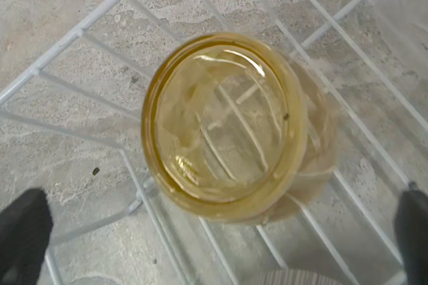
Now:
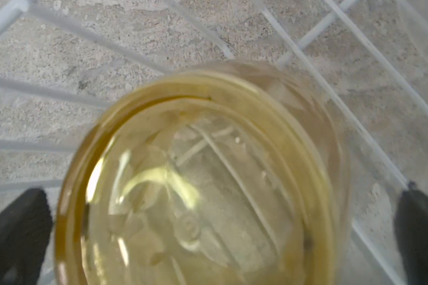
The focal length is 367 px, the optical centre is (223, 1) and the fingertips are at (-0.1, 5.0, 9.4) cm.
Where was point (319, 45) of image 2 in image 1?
[320, 50]
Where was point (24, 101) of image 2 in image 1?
[88, 91]
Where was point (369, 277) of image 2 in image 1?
[357, 232]
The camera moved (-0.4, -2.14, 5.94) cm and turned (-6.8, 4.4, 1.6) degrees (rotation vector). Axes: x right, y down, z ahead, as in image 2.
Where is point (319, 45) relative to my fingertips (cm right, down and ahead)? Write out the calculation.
Same point in image 1: (320, 50)
Lens distortion: small
Without the rotation = (320, 50) rotated by (6.8, -4.4, -1.6) degrees = (290, 3)
Shift in y = 3 − 45 = -42 px
Pixels from centre = 3 − 1 = 2 px
Depth = (focal length × move down − pixels from centre × move ahead) / shift = (367 × (-2.14) − 2 × 5.94) / (-42) = (-785.38 − 11.88) / (-42) = -797.26 / (-42) = 19.0 cm
Right of the camera ≈ 5.0 cm
Down from the camera ≈ 2.1 cm
Offset = (right, down, depth) − fingertips = (5.0, 2.1, 19.0) − (-0.1, 5.0, 9.4) = (5.1, -2.9, 9.6) cm
Between the fingers? no
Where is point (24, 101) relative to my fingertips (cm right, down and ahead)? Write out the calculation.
Same point in image 1: (88, 91)
Lens distortion: small
Without the rotation = (88, 91) rotated by (6.8, -4.4, -1.6) degrees = (61, 52)
Shift in y = 52 − 101 = -49 px
Pixels from centre = 52 − 1 = 51 px
Depth = (focal length × move down − pixels from centre × move ahead) / shift = (367 × (-2.14) − 51 × 5.94) / (-49) = (-785.38 − 302.94) / (-49) = -1088.32 / (-49) = 22.2 cm
Right of the camera ≈ -12.0 cm
Down from the camera ≈ 5.6 cm
Offset = (right, down, depth) − fingertips = (-12.0, 5.6, 22.2) − (-0.1, 5.0, 9.4) = (-11.9, 0.6, 12.8) cm
Between the fingers? no
